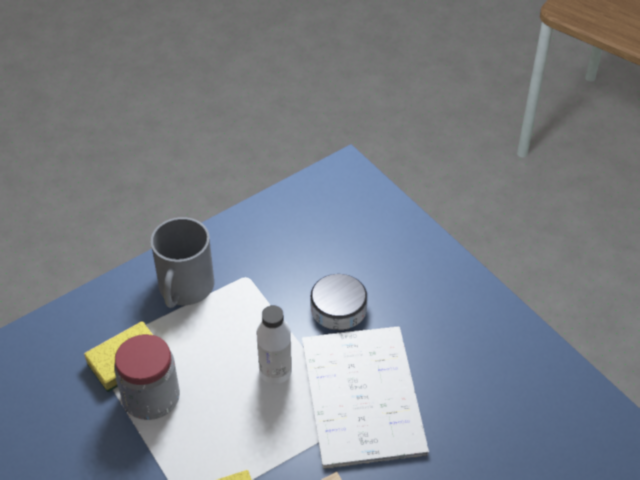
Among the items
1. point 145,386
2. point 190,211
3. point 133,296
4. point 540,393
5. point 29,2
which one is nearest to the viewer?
point 145,386

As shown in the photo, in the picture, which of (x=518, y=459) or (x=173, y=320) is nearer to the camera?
(x=518, y=459)

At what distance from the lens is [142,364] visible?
1.449 metres

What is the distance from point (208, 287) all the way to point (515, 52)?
1.794 metres

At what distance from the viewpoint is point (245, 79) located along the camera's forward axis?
308.0 centimetres

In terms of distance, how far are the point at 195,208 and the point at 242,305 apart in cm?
114.7

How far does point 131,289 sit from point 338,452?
424 millimetres

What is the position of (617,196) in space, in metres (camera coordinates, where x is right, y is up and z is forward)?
(0.758, 0.111, 2.783)

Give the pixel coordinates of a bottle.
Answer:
(274, 346)

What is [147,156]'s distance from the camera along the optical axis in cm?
287.8

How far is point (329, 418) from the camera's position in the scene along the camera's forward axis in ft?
4.922

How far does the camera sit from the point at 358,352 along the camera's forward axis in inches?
61.92

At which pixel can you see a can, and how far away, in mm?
[338,301], 1602 mm

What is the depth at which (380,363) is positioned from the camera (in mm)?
1560

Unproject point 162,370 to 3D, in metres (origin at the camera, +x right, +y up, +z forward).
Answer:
(-0.208, -0.172, 1.444)

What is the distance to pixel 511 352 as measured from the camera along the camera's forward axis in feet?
5.201

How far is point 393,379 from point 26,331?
544 mm

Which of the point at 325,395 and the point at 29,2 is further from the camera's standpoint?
the point at 29,2

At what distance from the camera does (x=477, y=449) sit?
1.480 m
